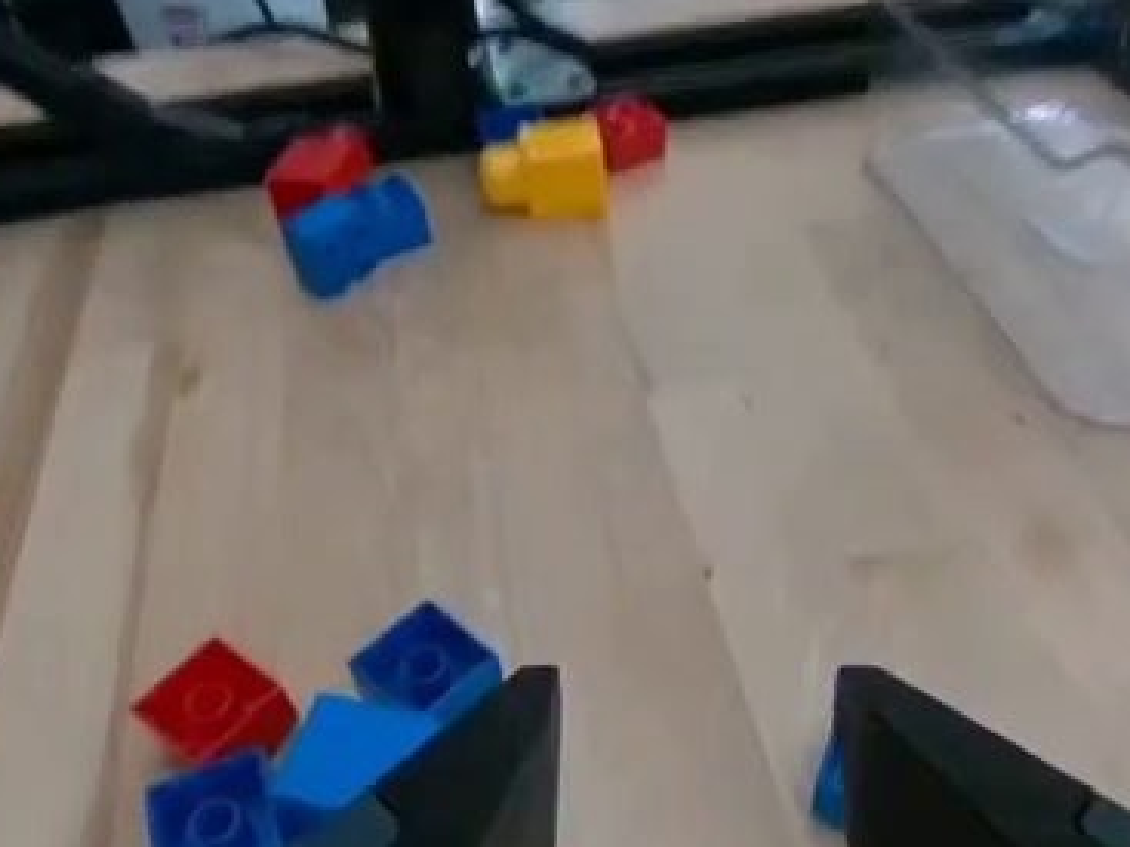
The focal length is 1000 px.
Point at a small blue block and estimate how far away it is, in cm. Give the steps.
Position in the image: (210, 814)
Edges: (147, 840), (272, 821)
Span in pixels = √((272 - 147)² + (840 - 821)²) = 126 px
Actual span ≈ 3.1 cm
Depth = focal length × actual span / span in pixels = 1000 × 3.1 / 126 = 24.6 cm
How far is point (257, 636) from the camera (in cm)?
32.5
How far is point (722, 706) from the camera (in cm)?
29.7
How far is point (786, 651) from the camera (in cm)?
30.9
